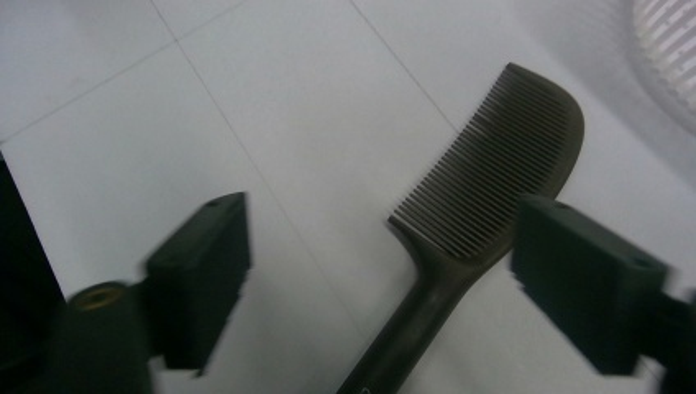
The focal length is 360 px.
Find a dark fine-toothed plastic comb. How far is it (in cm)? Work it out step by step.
Pixel: (508, 160)
Endpoints: (402, 203), (486, 269)
Apparent size = sqrt((486 - 402)^2 + (269 - 203)^2) = 107 px
Real size ≈ 4.6 cm
Depth = focal length * real size / apparent size = 360 * 4.6 / 107 = 15.5 cm
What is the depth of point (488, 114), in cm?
17.5
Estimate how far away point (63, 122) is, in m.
0.19
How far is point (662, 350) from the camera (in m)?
0.06
